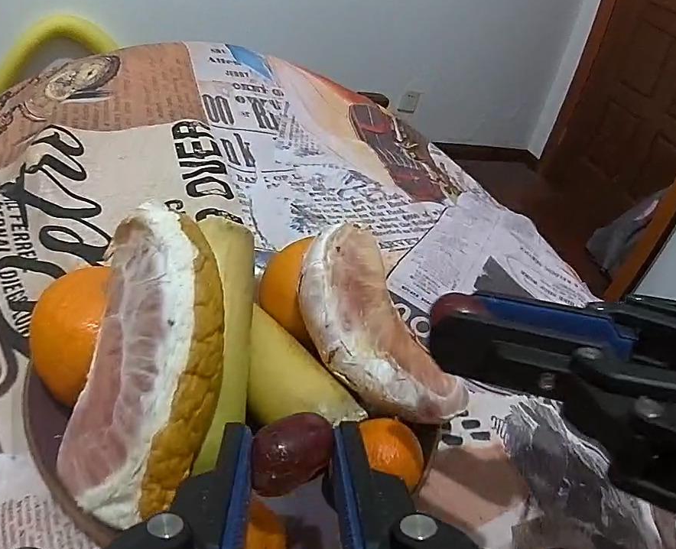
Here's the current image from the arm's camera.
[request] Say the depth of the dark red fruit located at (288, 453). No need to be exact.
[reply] About 11 cm
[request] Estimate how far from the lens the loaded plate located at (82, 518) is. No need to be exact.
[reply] About 13 cm
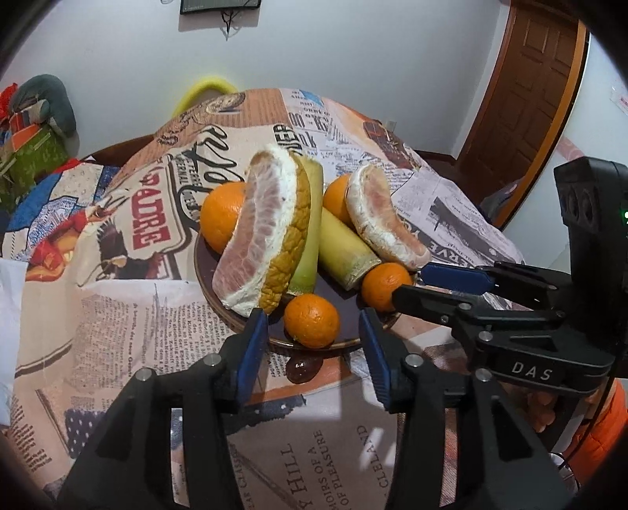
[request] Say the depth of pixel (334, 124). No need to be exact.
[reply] About 49 cm
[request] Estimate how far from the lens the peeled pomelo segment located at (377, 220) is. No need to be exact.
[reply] About 18 cm
